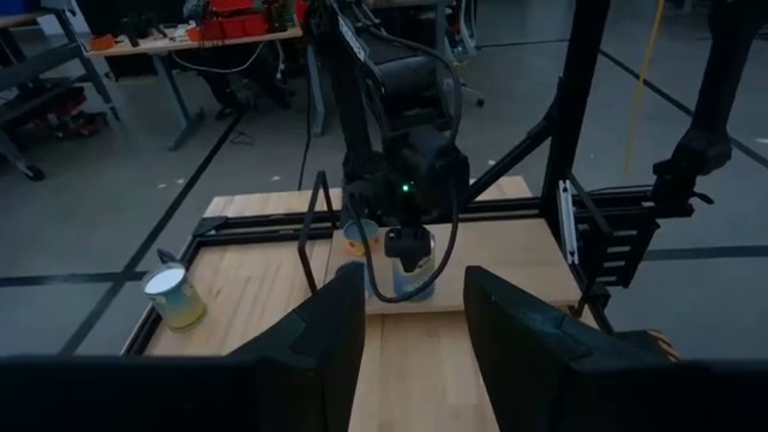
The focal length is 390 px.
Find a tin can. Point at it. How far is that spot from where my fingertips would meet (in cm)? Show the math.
Where the fingertips would meet: at (422, 287), depth ≈ 11.0 cm
Tin can: at (169, 289), depth ≈ 60.0 cm
Forward = object depth - fingertip depth = 60.0 - 11.0 = 49.0 cm
Right of the fingertips ≈ -34.7 cm
Down from the fingertips ≈ 9.0 cm
Distance = √(forward² + right² + down²) = √(49.0² + (-34.7)² + 9.0²) = 60.7 cm
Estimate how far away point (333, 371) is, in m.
0.067
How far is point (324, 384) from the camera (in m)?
0.062
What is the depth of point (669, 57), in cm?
388.0
